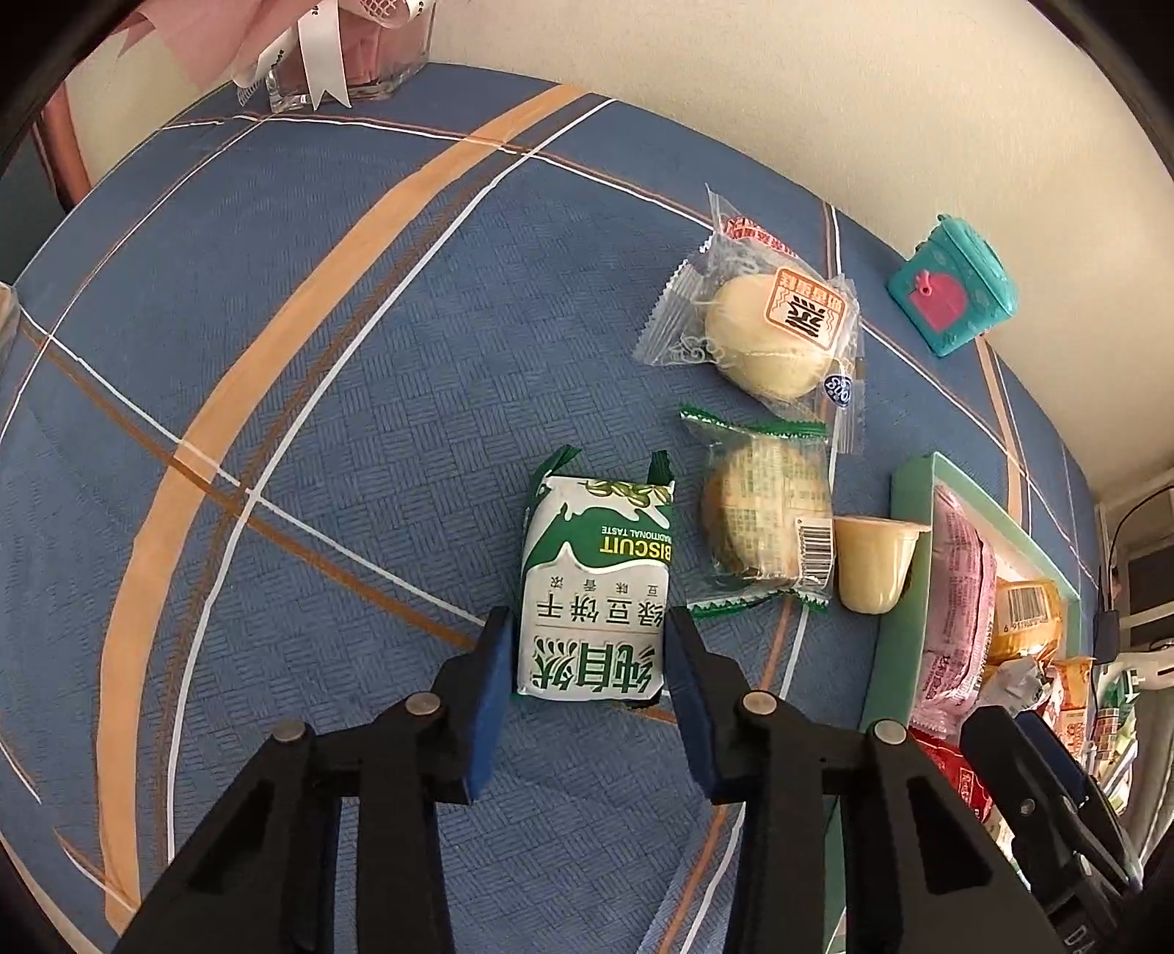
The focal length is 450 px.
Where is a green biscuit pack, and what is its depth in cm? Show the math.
Pixel: (599, 587)
Opposite edges: (586, 702), (602, 480)
Span in pixels = sqrt((602 - 586)**2 + (702 - 480)**2) = 223 px
Physical span ~ 6.0 cm
Distance = focal length * physical span / span in pixels = 450 * 6.0 / 223 = 12.1 cm
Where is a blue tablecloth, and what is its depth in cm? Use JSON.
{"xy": [330, 439], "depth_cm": 13.0}
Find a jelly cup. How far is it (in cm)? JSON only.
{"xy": [872, 561], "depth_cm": 14.5}
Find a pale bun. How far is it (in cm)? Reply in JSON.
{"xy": [763, 338], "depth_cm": 15.0}
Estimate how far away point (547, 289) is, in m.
0.169
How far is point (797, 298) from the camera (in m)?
0.144
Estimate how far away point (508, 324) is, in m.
0.160
